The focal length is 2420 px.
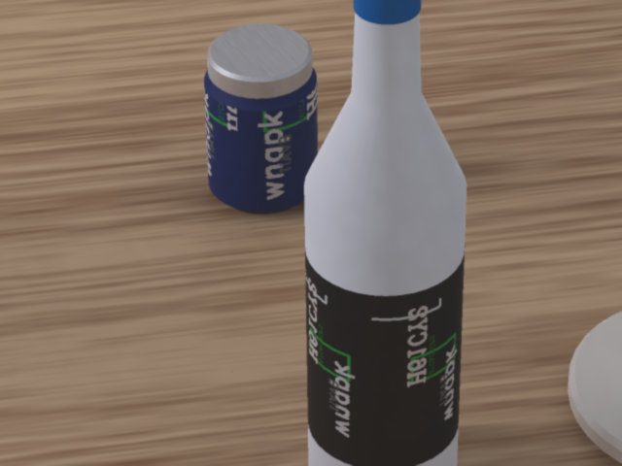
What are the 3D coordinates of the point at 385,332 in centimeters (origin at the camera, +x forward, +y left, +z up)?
(113.7, -3.5, -4.7)

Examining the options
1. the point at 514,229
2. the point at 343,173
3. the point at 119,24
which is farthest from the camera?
the point at 119,24

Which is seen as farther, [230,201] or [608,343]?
[230,201]

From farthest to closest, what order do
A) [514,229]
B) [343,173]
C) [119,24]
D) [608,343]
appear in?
1. [119,24]
2. [514,229]
3. [608,343]
4. [343,173]

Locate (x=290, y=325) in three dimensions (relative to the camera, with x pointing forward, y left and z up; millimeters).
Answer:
(1343, 12, -52)

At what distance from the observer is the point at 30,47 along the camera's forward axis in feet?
5.16

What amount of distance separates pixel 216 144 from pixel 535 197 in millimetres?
193

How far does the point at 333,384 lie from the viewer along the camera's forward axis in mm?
1169

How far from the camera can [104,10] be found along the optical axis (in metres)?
1.61

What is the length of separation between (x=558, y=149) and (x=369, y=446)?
1.159ft

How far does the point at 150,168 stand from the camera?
146.4cm

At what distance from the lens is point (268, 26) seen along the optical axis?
4.620 ft

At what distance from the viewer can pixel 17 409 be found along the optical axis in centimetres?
129.0

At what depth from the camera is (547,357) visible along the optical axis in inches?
51.94

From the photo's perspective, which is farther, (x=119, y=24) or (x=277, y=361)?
(x=119, y=24)

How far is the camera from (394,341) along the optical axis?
1141 mm

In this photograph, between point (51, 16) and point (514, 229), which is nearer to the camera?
point (514, 229)

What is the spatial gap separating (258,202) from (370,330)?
11.39 inches

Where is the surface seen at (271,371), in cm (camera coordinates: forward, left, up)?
(131.3, 2.1, -7.5)

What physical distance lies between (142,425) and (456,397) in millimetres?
183

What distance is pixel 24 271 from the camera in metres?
1.39

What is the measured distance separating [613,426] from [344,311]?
0.19 m

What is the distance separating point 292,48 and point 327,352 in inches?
11.10
